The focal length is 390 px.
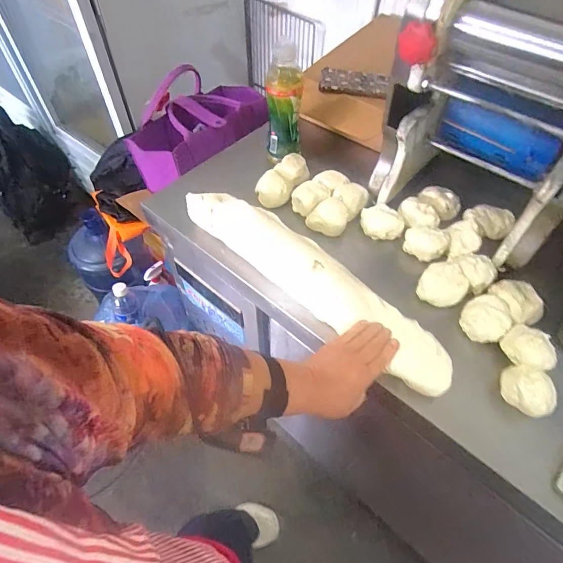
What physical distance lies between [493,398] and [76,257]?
1179 millimetres

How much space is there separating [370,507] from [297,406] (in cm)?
91.0

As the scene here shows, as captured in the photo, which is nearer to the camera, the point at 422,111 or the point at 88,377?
the point at 88,377

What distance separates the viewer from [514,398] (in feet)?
1.643

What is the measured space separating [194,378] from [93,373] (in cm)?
12.5

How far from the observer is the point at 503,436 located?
1.666ft

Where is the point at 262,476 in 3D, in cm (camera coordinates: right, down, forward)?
(-6.0, 61.9, 124.8)

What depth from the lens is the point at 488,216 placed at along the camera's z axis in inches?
26.86

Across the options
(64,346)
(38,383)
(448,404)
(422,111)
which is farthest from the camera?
(422,111)

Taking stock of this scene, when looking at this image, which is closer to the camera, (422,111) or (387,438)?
(422,111)

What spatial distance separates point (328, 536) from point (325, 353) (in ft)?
3.031

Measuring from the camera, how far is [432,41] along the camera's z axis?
45.3cm

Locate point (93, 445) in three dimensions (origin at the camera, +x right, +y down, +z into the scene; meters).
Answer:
(-0.104, 0.091, 0.217)

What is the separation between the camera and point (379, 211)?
2.251ft

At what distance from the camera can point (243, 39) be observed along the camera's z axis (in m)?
1.305

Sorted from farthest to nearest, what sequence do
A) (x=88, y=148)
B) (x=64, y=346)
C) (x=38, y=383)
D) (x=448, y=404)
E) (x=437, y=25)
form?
(x=88, y=148), (x=448, y=404), (x=437, y=25), (x=64, y=346), (x=38, y=383)

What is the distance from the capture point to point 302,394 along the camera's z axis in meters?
0.449

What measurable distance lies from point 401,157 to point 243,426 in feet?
1.591

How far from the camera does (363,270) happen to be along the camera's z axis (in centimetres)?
71.4

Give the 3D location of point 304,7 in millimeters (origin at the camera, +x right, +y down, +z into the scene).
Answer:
(73, -866, 1243)

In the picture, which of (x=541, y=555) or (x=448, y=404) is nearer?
(x=448, y=404)

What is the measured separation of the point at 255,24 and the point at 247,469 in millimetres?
1450

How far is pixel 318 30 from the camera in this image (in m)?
1.198
